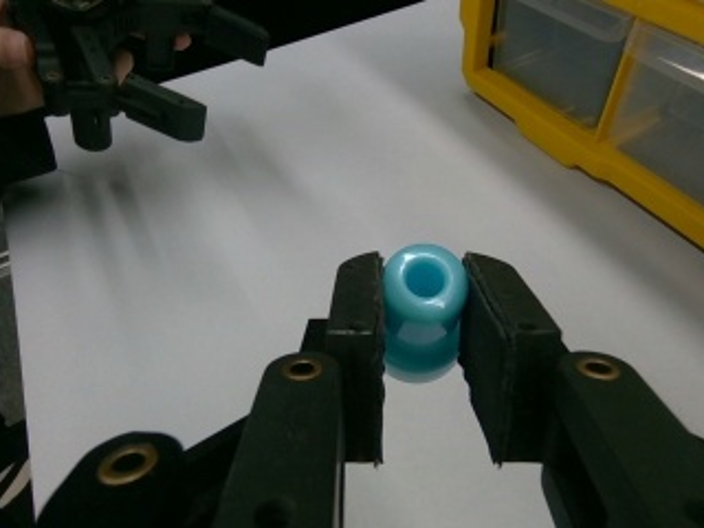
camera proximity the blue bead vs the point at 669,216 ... The blue bead.
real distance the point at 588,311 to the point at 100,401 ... 0.27 meters.
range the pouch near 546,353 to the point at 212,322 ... No pouch visible.
